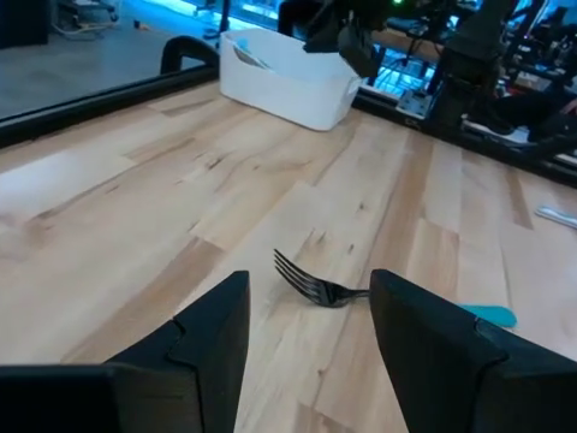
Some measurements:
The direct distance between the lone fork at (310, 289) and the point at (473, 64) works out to 48.7 cm.
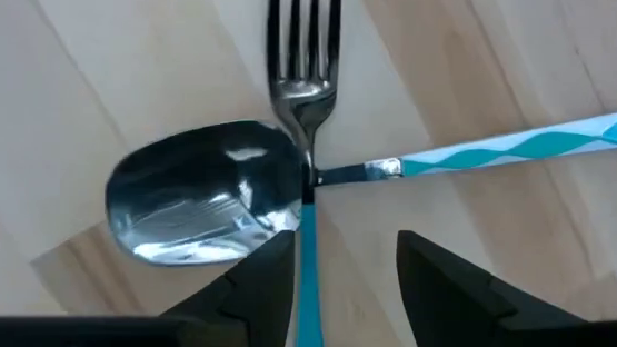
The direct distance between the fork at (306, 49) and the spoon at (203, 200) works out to 5.7 cm.
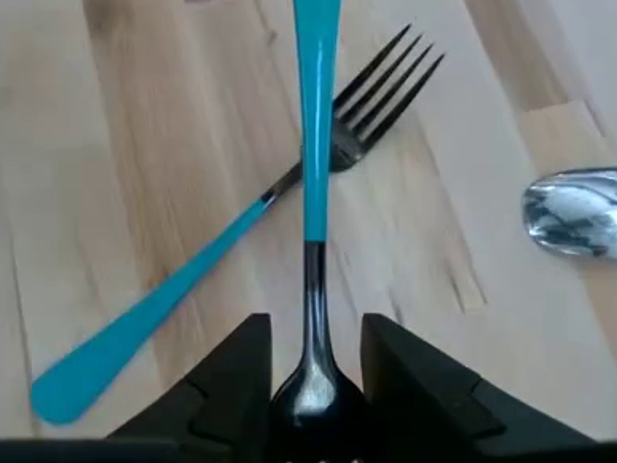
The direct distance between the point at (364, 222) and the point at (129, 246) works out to 9.4 cm.
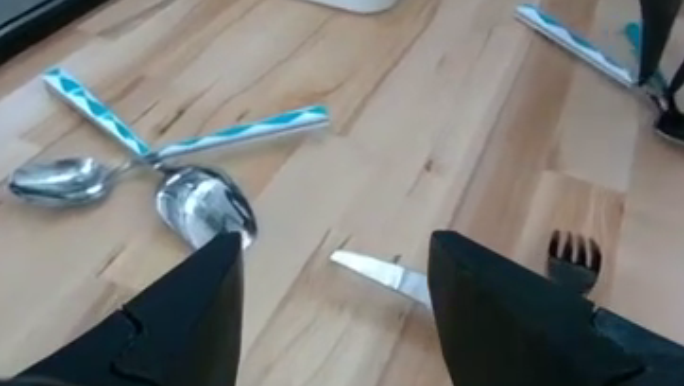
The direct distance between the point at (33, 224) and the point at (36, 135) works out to 7.7 cm.
